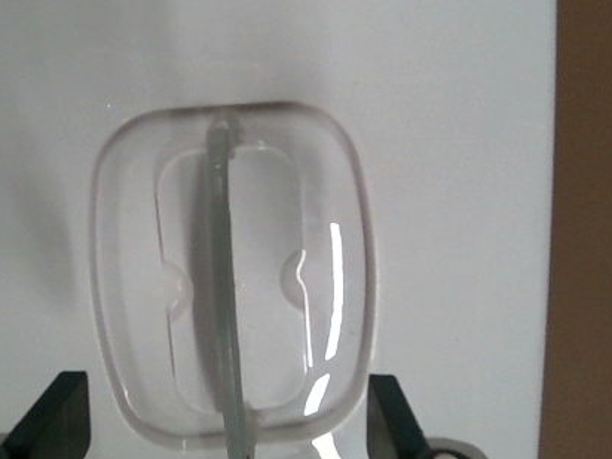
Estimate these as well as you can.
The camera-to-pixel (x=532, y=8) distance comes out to 19.2 cm.
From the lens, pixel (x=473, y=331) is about 21.9 cm away.
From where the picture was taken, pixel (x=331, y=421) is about 21.9 cm away.
